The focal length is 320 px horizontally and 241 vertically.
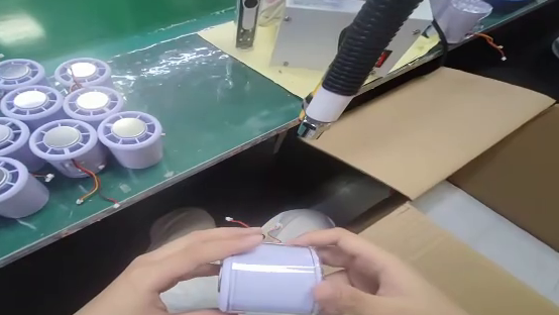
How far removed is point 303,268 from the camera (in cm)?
18.6

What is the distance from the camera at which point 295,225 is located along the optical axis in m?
0.535

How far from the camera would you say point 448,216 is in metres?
0.731

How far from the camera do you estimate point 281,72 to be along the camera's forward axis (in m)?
0.447

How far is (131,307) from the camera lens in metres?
0.162

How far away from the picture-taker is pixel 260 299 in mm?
176

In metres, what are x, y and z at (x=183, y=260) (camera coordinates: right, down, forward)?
(-0.056, 0.081, 0.175)

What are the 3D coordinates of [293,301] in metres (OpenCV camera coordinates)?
(0.007, 0.109, 0.178)

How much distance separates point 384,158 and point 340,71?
0.216 m

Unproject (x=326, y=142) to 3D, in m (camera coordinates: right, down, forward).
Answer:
(0.057, -0.025, 0.436)

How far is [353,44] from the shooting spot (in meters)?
0.226

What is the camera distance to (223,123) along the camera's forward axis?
14.51 inches

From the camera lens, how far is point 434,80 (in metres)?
0.577
